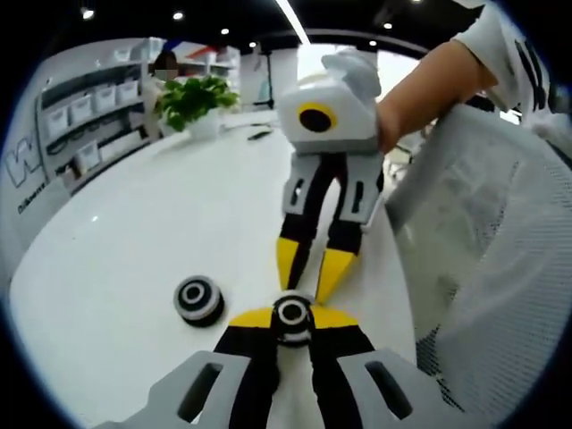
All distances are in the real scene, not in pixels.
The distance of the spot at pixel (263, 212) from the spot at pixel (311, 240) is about 4.1in.
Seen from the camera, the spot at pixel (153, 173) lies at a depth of 16.8in.
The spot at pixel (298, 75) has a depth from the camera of 142.8in.
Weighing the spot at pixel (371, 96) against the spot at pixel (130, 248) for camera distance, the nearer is the spot at pixel (371, 96).
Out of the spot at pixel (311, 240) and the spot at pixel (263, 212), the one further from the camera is the spot at pixel (263, 212).
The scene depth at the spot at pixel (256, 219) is 9.4in.
